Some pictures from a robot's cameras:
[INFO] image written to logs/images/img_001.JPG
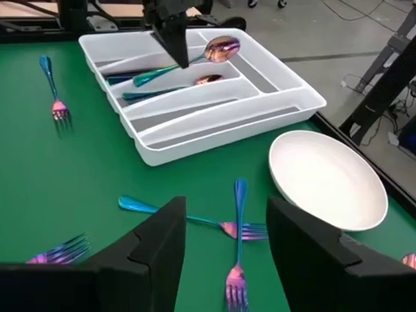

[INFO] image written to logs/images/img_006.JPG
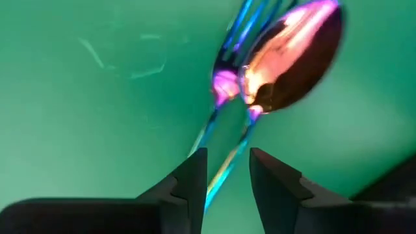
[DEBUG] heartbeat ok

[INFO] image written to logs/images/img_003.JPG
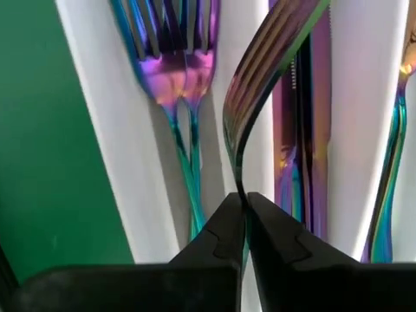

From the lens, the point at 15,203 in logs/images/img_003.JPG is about 0.15 meters away.
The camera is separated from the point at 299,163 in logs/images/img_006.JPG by 0.14 meters.
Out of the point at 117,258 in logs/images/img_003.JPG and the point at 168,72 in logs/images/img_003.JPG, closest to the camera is the point at 168,72 in logs/images/img_003.JPG.
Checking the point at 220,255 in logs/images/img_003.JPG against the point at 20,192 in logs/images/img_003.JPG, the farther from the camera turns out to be the point at 20,192 in logs/images/img_003.JPG.
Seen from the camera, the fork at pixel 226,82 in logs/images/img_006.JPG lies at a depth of 0.12 meters.
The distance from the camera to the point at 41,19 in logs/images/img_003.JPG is 0.13 meters.
